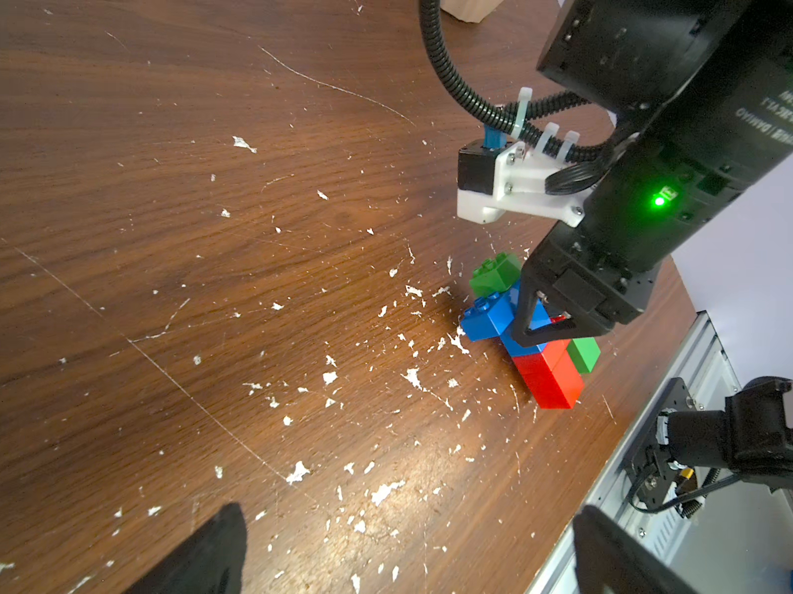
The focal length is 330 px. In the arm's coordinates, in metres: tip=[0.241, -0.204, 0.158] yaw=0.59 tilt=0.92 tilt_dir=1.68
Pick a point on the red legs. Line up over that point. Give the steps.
Red legs: at (550, 385)
Going straight down, the gripper lands at: (291, 460)
Gap right in the picture ≈ 0.214 m
Gap up in the picture ≈ 0.050 m
Picture right, in the arm's axes = (cos(yaw), sin(yaw)) = (cos(0.59), sin(0.59)) = (0.831, 0.556)
Picture up, in the arm's axes = (-sin(yaw), cos(yaw)) = (-0.556, 0.831)
Move = gap right × picture right + gap up × picture up = 0.214 × (0.831, 0.556) + 0.050 × (-0.556, 0.831) = (0.150, 0.161) m
Goal = tip + move = (0.241, -0.204) + (0.150, 0.161) = (0.391, -0.043) m
Length of the move = √(0.150² + 0.161²) = 0.220 m
Lined up to begin with (within 0.02 m)? 0.220 ≥ 0.02, so no
